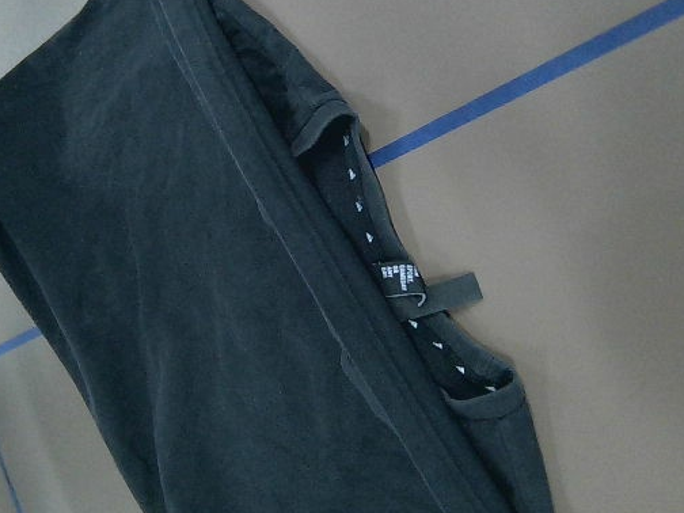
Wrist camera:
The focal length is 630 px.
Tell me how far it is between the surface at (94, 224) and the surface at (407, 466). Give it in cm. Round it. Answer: That's roughly 31 centimeters.
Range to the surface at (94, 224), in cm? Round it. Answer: Somewhere near 50 centimeters.
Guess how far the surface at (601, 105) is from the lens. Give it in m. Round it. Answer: It's 0.32 meters away.
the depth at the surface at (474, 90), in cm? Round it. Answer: Looks like 34 centimeters.
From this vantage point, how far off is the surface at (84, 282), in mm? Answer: Approximately 520 millimeters.
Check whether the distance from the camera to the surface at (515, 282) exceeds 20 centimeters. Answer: yes
